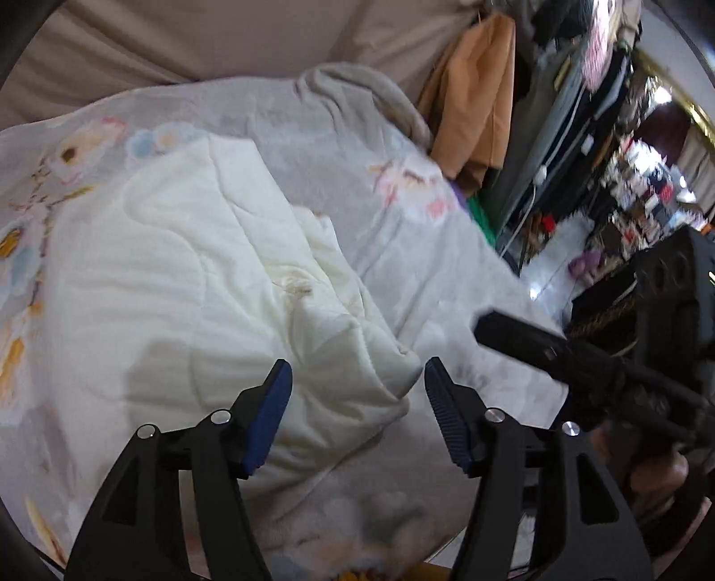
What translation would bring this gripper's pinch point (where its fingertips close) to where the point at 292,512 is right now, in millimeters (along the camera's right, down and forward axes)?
(-52, 145, 35)

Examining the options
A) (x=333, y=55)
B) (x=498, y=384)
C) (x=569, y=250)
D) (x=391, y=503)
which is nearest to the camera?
(x=391, y=503)

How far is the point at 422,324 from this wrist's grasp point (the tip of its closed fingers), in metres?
0.21

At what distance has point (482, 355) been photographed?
0.34 metres

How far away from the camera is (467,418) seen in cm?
7.2

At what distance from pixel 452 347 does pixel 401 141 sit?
472 millimetres

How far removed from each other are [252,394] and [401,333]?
0.24 m

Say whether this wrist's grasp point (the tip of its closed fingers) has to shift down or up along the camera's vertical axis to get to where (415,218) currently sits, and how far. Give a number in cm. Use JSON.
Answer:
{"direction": "up", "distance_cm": 15.6}

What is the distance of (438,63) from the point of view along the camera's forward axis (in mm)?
528

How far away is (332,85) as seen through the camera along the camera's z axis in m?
0.49

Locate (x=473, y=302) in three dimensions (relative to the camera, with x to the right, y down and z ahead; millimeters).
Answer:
(174, 17, 385)

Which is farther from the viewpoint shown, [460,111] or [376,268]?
[460,111]

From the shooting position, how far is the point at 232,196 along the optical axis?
0.17 metres

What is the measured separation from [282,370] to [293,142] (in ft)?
1.51

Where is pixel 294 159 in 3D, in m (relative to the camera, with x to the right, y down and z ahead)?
(-0.105, -0.220, 0.417)

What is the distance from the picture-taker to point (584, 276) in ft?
9.38

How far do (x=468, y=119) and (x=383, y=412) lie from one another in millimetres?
687

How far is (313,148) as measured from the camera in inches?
17.85

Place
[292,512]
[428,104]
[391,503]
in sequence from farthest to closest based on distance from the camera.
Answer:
[428,104] > [391,503] > [292,512]

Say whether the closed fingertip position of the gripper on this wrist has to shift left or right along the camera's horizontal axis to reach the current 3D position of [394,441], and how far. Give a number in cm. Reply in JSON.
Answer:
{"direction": "right", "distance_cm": 3.6}

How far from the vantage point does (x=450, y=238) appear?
0.45 meters

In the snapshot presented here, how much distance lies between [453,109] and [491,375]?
59.4cm

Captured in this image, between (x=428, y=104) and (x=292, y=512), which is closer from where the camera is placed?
(x=292, y=512)

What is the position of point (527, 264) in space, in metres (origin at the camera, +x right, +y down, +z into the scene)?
(1.706, -0.270, 2.378)

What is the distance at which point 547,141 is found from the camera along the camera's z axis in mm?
532

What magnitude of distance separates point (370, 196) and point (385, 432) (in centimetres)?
34.9

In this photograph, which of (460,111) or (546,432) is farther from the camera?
(460,111)
